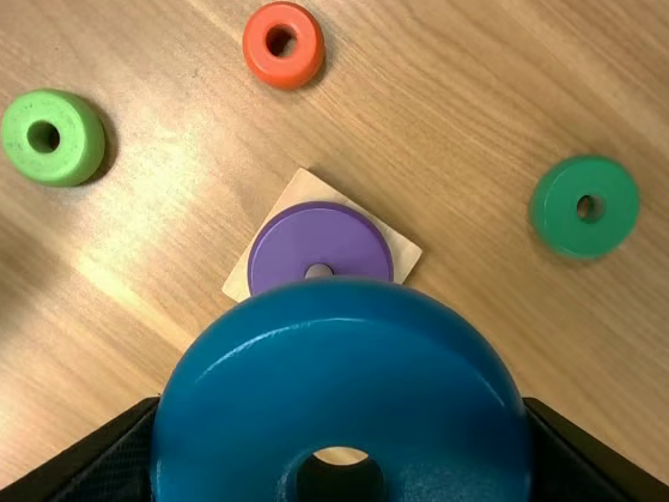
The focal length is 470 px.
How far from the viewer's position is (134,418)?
0.078 meters

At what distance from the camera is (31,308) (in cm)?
28.9

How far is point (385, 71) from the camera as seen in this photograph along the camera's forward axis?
0.862 feet

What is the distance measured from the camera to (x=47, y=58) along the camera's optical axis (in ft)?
0.872

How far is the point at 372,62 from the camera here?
262 mm

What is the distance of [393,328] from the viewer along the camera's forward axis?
0.231 ft

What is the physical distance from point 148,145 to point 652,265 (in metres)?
0.309

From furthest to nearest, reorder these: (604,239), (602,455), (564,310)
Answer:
(564,310) → (604,239) → (602,455)

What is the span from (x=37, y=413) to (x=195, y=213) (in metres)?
0.170

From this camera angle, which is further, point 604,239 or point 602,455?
point 604,239

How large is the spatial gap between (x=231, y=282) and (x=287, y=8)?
14.9 cm

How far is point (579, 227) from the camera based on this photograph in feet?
0.837

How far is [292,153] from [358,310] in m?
0.212

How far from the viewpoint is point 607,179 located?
0.821 ft

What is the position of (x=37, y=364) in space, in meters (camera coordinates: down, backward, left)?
(0.072, -0.294, 0.189)

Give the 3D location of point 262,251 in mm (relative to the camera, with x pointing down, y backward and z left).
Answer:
(0, -241, 37)

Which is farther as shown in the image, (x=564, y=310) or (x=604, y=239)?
(x=564, y=310)
